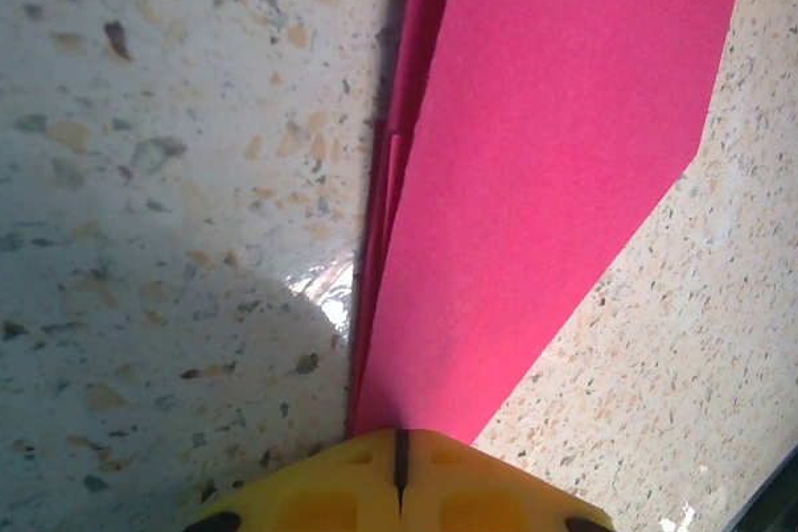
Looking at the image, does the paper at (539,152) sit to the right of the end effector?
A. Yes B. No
A.
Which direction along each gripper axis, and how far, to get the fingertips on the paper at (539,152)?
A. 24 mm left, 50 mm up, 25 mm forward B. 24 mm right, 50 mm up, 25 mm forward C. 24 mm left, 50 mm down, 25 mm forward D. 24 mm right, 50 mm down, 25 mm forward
B.
